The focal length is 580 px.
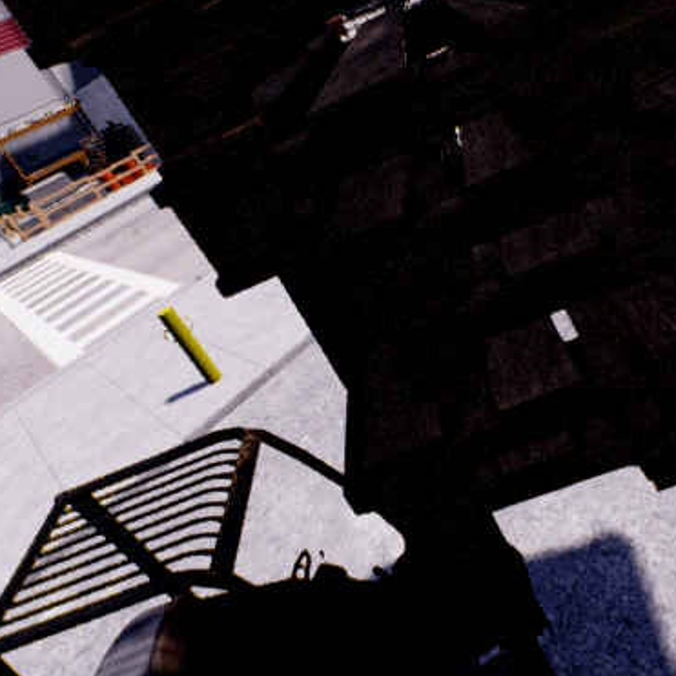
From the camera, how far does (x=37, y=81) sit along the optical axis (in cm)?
3498

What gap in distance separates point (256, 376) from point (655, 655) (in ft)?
18.6

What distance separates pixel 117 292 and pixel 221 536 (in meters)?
14.2

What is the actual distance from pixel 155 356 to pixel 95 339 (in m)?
3.71

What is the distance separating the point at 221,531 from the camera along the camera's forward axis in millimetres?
2433

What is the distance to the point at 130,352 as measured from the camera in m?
10.8

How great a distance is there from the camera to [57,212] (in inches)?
1162

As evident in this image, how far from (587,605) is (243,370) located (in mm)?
5548

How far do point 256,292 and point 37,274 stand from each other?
15.1m

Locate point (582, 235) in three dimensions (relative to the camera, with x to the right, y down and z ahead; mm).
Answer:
(461, -192, 1028)

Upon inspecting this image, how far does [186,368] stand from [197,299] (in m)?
2.68

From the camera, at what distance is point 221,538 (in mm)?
2406

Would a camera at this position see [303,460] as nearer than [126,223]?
Yes

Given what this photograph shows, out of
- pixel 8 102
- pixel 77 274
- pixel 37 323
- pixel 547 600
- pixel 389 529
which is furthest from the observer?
pixel 8 102

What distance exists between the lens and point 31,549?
2.91m

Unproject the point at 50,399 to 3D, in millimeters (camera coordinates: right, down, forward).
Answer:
(-4667, 978, 10677)

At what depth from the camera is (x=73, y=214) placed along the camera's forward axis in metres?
29.6

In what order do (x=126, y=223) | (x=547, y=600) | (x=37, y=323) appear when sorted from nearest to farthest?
1. (x=547, y=600)
2. (x=37, y=323)
3. (x=126, y=223)

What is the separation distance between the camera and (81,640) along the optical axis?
5.78 metres

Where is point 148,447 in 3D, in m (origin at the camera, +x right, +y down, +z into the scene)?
(-2.25, 1.31, 7.75)

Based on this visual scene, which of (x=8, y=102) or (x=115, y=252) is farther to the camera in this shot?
(x=8, y=102)

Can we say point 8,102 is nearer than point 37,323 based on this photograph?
No

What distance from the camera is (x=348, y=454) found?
2.36 metres
